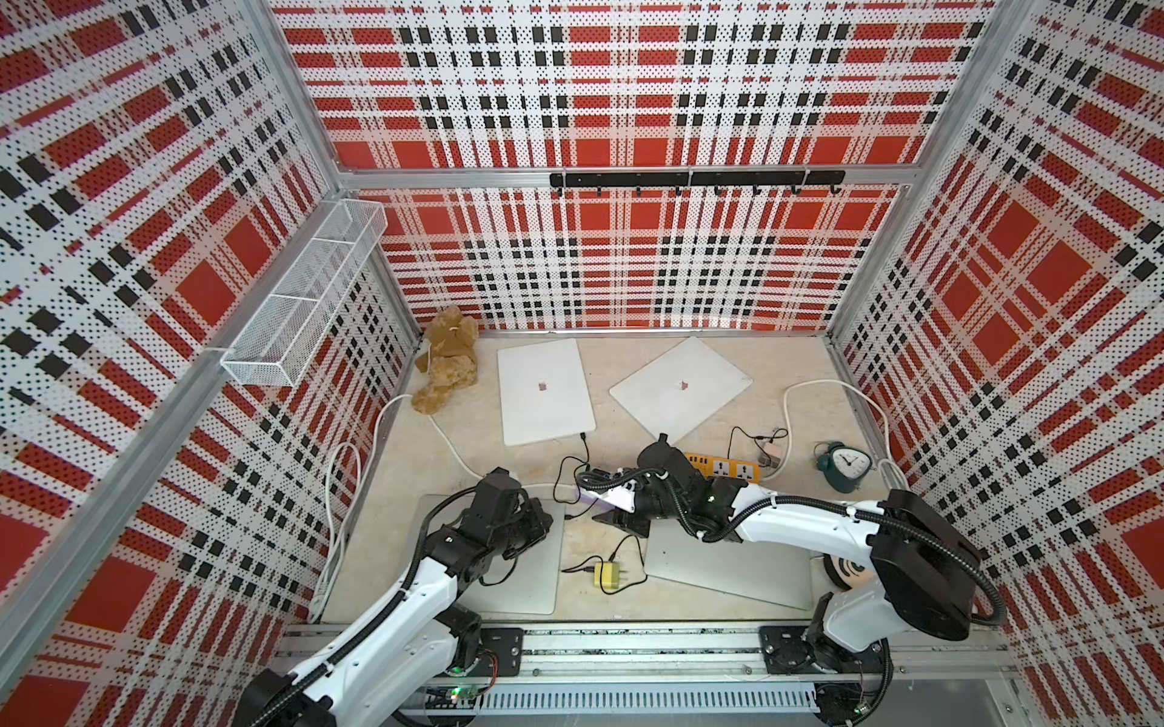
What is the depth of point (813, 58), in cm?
76.7
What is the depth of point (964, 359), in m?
0.83
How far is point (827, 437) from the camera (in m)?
1.02
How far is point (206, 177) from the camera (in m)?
0.63
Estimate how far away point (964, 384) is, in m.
0.83
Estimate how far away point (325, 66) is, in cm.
77.2
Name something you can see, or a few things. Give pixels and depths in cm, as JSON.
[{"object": "black charger cable yellow adapter", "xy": [607, 575], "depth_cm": 80.9}, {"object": "brown teddy bear", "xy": [450, 361], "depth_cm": 97.1}, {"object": "black hook rail", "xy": [679, 180], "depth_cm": 89.6}]
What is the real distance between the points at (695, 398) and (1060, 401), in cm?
62.6
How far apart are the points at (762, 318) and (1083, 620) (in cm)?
84.5
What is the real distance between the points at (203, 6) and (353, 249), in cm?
36.2
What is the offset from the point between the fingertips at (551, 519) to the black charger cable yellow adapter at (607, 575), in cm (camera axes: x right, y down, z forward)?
10.5, 9.1, -3.2
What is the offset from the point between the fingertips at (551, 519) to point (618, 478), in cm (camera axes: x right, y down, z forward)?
12.5, -9.6, -7.6
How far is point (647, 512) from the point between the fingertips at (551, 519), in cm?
22.6
